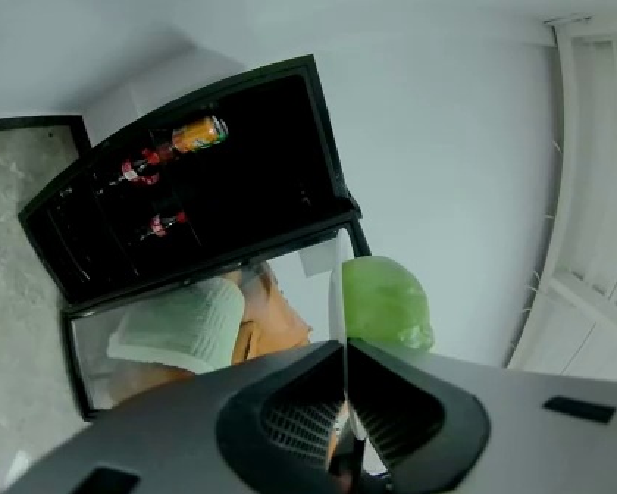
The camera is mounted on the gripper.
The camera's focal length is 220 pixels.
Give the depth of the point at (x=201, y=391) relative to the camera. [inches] Around 2.3 inches
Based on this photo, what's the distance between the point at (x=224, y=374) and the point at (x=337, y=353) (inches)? Around 1.8 inches
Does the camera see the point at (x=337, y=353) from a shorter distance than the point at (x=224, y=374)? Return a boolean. False
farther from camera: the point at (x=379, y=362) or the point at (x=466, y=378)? The point at (x=379, y=362)
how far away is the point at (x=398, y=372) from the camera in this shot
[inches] Around 2.6 inches
